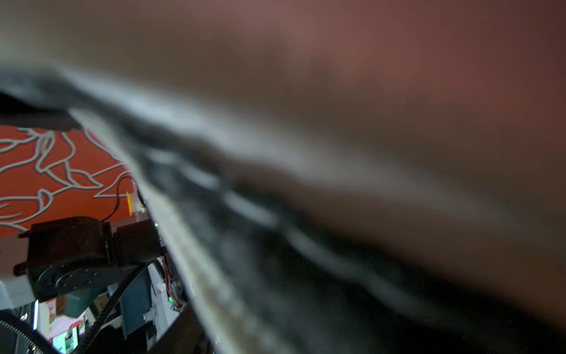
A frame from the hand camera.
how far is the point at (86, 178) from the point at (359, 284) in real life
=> Approx. 0.675 m.
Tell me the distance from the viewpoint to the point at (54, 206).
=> Approx. 0.496 m.
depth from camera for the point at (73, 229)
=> Approx. 0.269 m.
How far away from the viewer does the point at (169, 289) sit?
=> Approx. 0.328 m.
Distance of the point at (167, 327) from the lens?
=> Approx. 0.064 m.
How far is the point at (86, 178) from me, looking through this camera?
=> Approx. 0.509 m.
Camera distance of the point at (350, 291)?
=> Approx. 0.085 m.
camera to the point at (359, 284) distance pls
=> Approx. 0.084 m.
